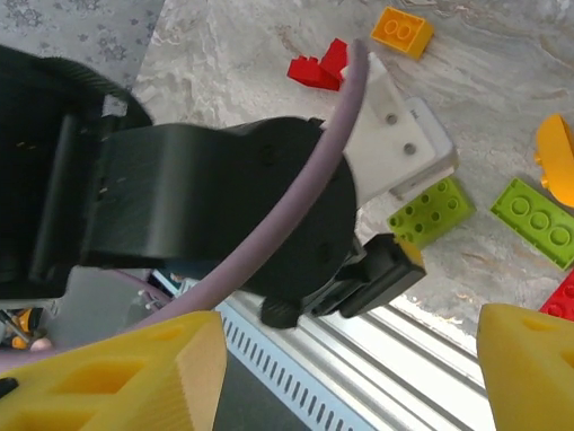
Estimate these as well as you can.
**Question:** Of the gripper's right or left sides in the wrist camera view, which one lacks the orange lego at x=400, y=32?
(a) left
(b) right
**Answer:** (a)

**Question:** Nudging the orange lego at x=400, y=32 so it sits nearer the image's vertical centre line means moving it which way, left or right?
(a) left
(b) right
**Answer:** (a)

